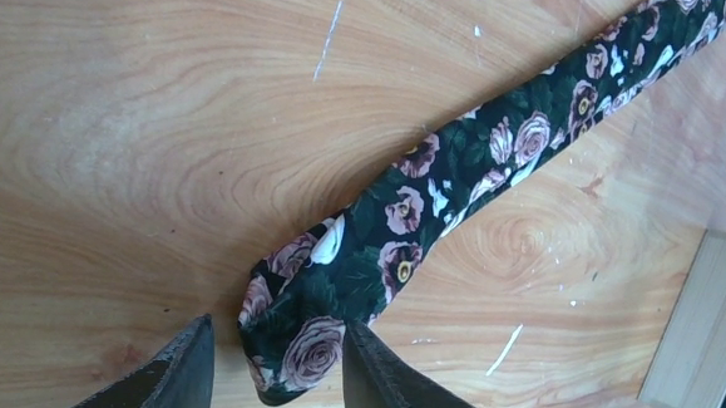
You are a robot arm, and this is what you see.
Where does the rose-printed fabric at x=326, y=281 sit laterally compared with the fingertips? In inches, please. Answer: Around 0.5 inches right.
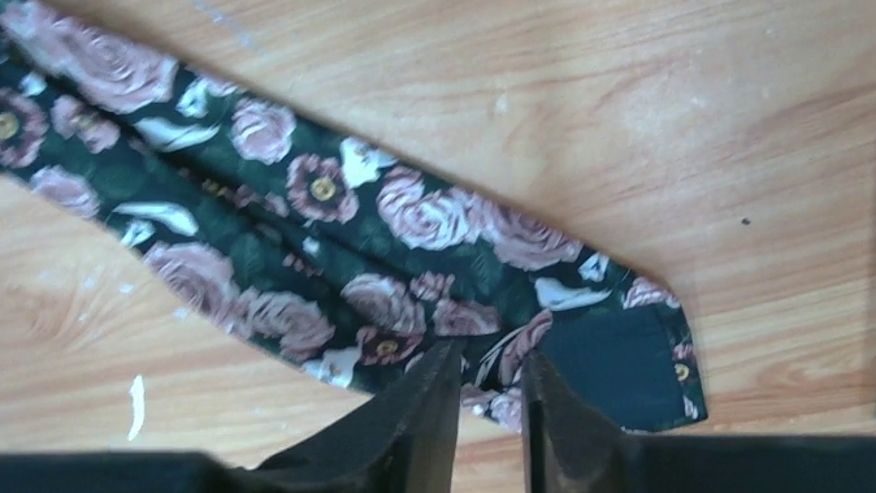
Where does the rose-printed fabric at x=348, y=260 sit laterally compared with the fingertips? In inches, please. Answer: Around 1.9 inches left.
